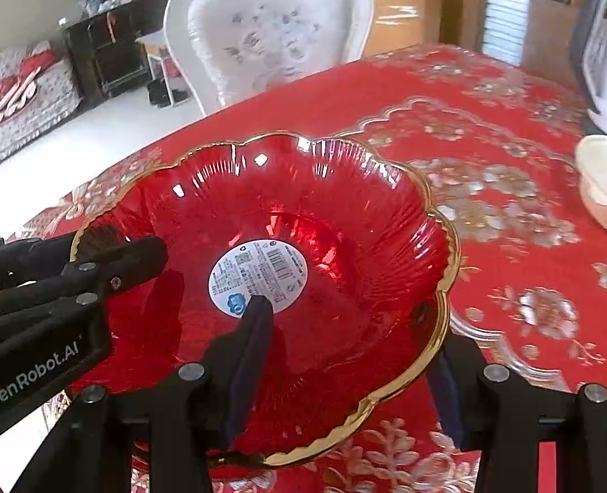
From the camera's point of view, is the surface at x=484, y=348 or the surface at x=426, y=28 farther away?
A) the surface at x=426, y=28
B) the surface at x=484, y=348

A)

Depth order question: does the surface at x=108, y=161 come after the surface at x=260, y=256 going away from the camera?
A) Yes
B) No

A)

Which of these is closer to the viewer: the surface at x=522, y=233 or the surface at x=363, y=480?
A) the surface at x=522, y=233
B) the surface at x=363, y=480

B)

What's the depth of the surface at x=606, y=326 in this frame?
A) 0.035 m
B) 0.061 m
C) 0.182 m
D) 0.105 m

C)

